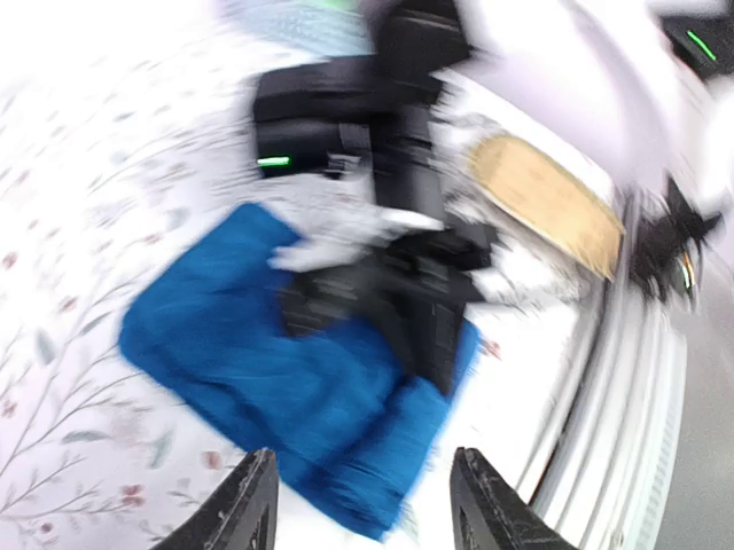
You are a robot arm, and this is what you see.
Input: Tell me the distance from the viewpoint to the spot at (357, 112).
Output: 214mm
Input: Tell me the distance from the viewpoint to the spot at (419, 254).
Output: 213mm
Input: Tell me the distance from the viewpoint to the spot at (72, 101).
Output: 347mm
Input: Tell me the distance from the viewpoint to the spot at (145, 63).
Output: 423mm
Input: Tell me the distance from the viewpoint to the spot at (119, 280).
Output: 245mm
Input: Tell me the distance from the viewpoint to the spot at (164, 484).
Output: 179mm
